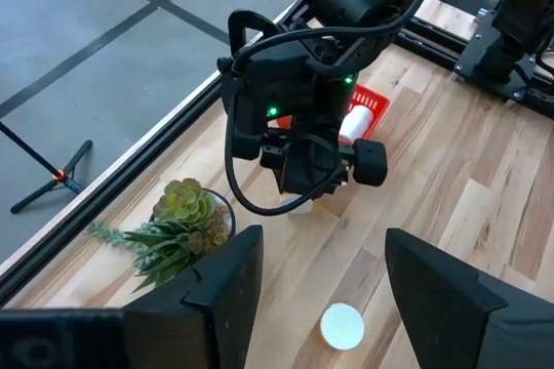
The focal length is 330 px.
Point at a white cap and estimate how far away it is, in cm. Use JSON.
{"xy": [341, 324], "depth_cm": 34.4}
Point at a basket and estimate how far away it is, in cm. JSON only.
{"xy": [365, 97], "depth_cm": 51.3}
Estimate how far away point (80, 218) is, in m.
0.428
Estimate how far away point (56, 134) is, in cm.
147.8
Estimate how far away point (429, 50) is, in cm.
62.0
